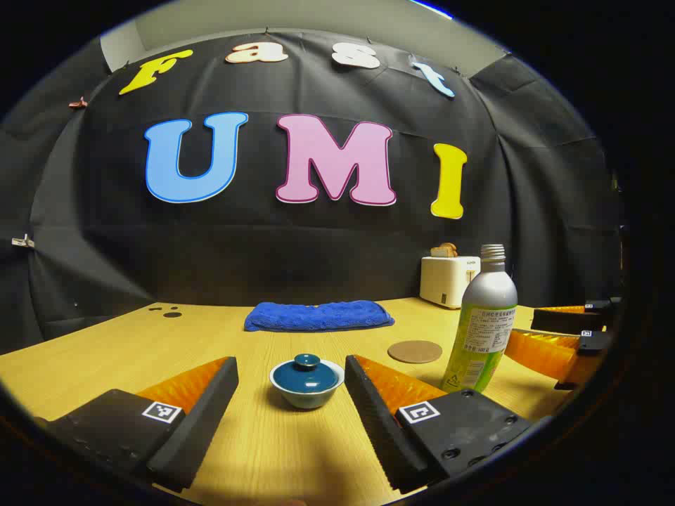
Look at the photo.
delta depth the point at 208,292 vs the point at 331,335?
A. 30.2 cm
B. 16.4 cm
B
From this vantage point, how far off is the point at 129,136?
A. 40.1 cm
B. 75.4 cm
A
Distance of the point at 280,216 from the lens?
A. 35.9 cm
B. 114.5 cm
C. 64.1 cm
C
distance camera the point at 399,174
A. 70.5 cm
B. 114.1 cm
A
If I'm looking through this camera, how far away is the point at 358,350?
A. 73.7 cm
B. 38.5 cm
B
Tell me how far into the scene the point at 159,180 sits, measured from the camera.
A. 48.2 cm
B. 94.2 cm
A
